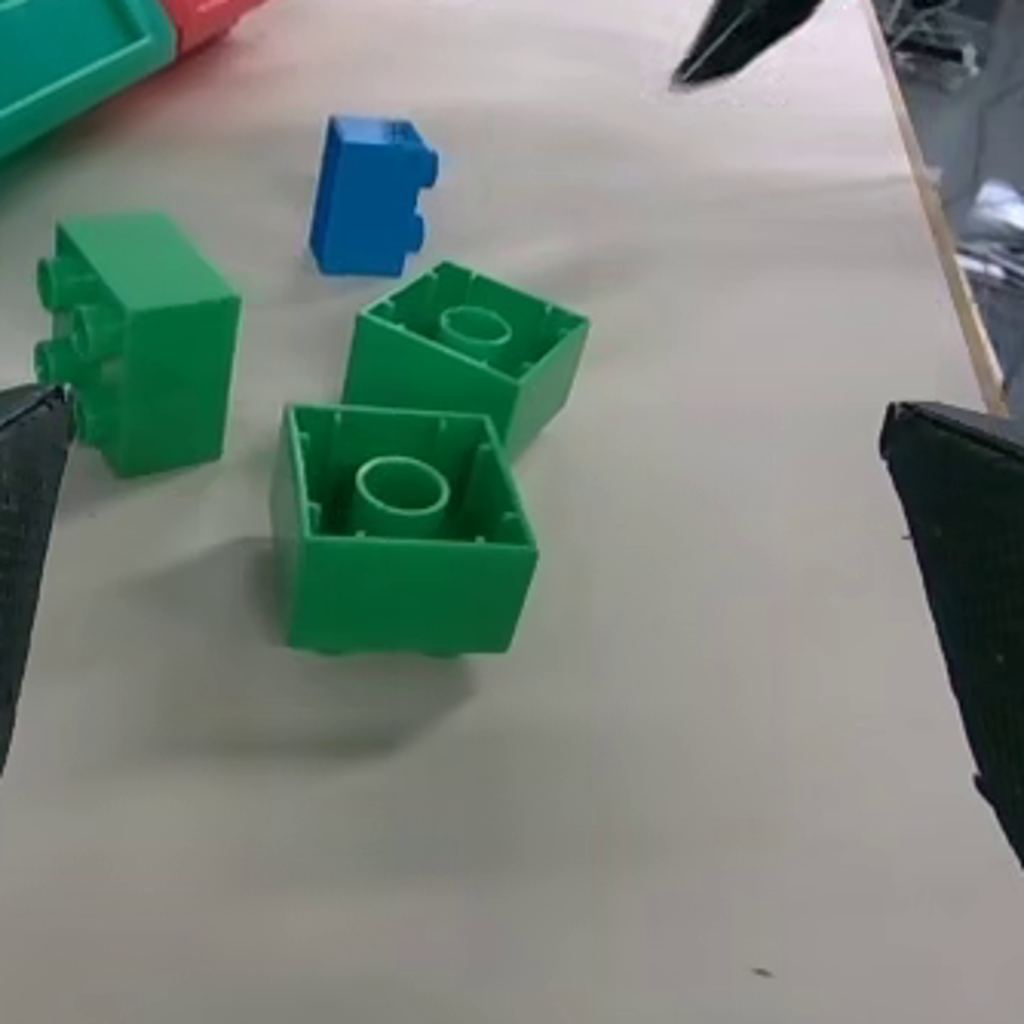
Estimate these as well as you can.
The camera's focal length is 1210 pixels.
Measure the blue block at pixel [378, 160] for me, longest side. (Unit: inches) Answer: I'd say 1.3 in.
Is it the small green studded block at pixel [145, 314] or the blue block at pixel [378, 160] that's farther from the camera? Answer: The more distant is the blue block.
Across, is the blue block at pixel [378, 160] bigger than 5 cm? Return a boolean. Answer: False
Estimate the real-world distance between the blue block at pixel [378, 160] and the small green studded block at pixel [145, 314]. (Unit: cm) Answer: Around 9.2 cm, point to point.
